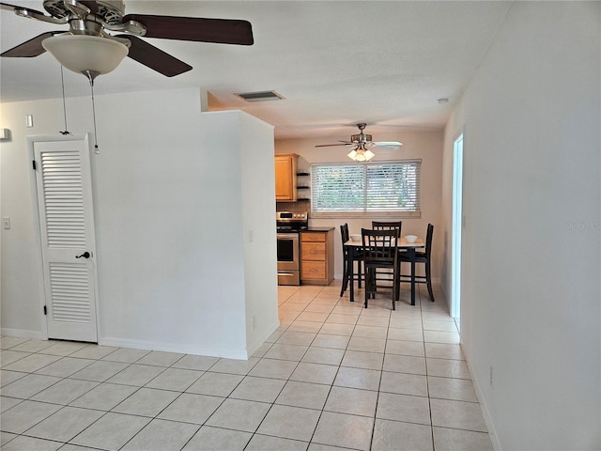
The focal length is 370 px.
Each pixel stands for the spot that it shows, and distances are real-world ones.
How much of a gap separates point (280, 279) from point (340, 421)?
149 inches

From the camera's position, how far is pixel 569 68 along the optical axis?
47.7 inches

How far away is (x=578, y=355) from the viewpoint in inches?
43.9

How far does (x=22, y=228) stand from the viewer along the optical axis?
153 inches

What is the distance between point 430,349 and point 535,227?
7.44ft

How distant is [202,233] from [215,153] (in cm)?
72

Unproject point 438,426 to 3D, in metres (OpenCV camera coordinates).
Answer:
(0.85, 1.24, 2.32)

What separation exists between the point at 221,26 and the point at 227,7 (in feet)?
1.63

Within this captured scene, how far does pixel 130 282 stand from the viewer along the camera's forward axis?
3611 millimetres

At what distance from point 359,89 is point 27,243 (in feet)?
12.1

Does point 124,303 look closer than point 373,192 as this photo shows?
Yes

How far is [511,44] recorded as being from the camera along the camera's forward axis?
6.25 ft

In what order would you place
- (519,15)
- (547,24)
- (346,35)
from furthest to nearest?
(346,35)
(519,15)
(547,24)

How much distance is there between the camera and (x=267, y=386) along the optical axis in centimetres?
286

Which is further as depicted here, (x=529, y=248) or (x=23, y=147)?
(x=23, y=147)

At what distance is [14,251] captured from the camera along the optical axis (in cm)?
395

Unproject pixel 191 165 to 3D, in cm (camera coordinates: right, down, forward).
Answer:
(-98, -53, 336)

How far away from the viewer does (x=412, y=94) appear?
11.7ft

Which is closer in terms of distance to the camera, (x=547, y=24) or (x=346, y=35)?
(x=547, y=24)

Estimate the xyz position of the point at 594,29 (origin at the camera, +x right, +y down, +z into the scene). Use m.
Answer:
(0.83, -0.55, 1.05)

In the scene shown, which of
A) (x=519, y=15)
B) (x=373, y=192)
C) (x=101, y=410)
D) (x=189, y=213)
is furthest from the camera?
(x=373, y=192)

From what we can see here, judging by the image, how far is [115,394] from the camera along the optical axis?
9.19ft

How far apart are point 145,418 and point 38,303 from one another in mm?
2299
